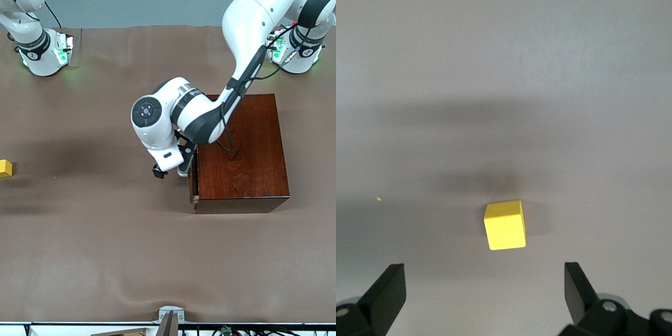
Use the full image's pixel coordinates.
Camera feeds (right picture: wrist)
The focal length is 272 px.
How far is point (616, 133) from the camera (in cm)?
36.1
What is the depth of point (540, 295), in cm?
44.6
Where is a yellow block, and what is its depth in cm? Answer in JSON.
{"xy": [505, 226], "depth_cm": 36.5}
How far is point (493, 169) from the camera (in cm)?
38.7
